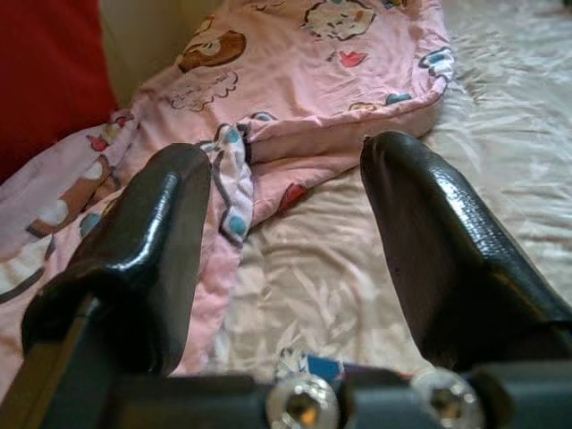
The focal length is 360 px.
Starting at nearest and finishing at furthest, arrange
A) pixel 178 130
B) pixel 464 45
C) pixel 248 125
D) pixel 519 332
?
pixel 519 332 → pixel 248 125 → pixel 178 130 → pixel 464 45

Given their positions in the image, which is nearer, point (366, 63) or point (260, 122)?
point (260, 122)

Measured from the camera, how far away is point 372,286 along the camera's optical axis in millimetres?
420

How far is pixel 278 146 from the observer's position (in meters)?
0.543

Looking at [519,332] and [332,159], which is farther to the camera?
[332,159]

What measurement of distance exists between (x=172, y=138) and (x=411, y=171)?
2.019ft

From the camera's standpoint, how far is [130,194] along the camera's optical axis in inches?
2.61

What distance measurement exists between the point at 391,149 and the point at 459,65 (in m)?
0.765

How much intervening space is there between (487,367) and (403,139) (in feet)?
0.160

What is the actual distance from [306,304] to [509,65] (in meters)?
0.637

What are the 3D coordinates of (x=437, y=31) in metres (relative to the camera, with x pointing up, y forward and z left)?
(0.370, 0.723, -0.318)

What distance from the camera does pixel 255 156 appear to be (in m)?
0.545

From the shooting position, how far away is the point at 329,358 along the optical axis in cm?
36.7

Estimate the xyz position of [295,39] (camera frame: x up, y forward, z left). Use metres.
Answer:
(0.400, 0.824, -0.030)

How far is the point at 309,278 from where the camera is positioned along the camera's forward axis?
0.438 metres

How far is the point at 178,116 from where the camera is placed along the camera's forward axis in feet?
2.248

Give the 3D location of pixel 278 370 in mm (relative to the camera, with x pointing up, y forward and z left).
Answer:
(-163, 367, 4)

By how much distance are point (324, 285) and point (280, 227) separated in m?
0.110

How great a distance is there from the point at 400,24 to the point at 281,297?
70.3cm

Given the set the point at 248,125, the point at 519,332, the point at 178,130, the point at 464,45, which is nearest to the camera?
the point at 519,332

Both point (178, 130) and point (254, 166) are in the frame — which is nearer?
point (254, 166)

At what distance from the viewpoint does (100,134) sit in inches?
26.64

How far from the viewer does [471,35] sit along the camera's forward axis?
0.781m
